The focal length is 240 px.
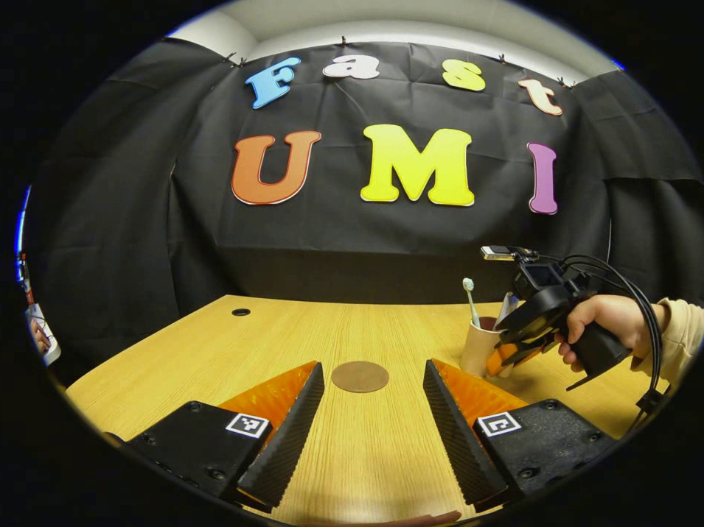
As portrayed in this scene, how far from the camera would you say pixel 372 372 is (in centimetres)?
33.1

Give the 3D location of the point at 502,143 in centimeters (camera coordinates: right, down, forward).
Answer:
(50.8, -48.8, 59.7)

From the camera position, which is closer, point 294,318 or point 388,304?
point 294,318

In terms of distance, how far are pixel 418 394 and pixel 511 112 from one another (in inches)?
42.16

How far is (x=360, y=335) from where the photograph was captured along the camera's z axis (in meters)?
0.470

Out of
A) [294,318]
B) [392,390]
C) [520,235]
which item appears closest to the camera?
[392,390]

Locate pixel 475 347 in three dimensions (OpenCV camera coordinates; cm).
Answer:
(18.4, 14.6, 29.9)

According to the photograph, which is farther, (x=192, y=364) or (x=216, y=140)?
(x=216, y=140)

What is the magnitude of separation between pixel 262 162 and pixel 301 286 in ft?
1.501

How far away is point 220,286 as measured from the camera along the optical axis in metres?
0.694

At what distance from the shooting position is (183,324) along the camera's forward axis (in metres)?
0.424

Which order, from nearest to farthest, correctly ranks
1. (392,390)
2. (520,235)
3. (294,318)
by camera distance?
(392,390), (294,318), (520,235)

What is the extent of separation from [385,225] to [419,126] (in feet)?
1.314

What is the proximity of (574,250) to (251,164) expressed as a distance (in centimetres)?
116.1

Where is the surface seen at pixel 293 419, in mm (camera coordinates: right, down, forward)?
(-27, 74, 77)

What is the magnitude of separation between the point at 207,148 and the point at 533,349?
977mm

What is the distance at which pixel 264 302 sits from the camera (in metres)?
0.647

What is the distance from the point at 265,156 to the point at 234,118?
255mm

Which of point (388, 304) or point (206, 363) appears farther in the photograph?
point (388, 304)

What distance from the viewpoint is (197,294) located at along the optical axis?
663 mm

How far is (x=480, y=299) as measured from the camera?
0.675 m

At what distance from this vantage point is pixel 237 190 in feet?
2.099

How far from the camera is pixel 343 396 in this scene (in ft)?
0.890
